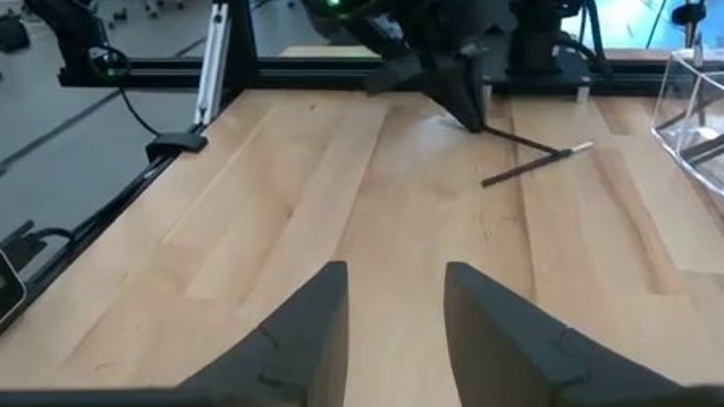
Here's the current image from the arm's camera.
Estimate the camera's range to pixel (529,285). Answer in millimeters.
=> 340
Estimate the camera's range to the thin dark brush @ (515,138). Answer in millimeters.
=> 510
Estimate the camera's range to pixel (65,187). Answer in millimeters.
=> 2133
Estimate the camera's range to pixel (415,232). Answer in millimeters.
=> 395
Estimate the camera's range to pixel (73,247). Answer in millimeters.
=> 395
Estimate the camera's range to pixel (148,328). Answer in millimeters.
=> 324
